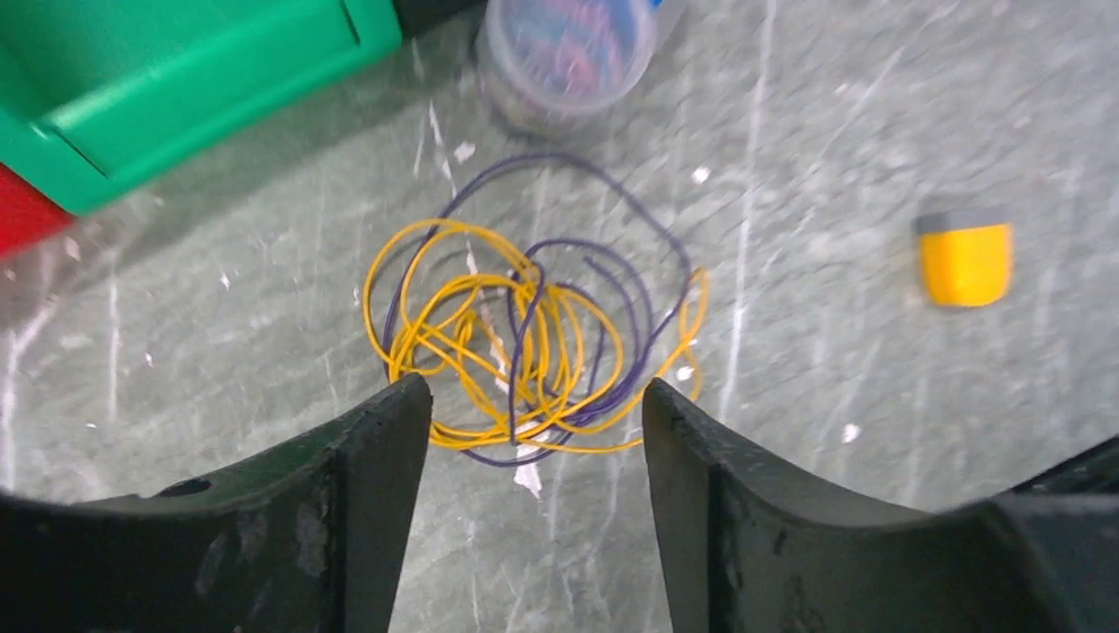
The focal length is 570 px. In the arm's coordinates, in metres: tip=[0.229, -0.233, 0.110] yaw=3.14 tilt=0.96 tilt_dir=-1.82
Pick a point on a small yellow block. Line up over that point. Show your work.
Small yellow block: pixel (966, 261)
Spot straight below the gripper: (471, 368)
Gap right in the picture ≈ 0.256 m
Gap up in the picture ≈ 0.054 m
Picture right, in the arm's axes = (cos(yaw), sin(yaw)) = (cos(3.14), sin(3.14)) = (-1.000, 0.002)
Picture up, in the arm's axes = (-sin(yaw), cos(yaw)) = (-0.002, -1.000)
Move = gap right × picture right + gap up × picture up = 0.256 × (-1.000, 0.002) + 0.054 × (-0.002, -1.000) = (-0.256, -0.053) m
Goal = tip + move = (0.229, -0.233) + (-0.256, -0.053) = (-0.027, -0.286) m
Length of the move = √((-0.256)² + (-0.053)²) = 0.261 m
Lined up before moving (within 0.02 m)? 0.261 ≥ 0.02, so no
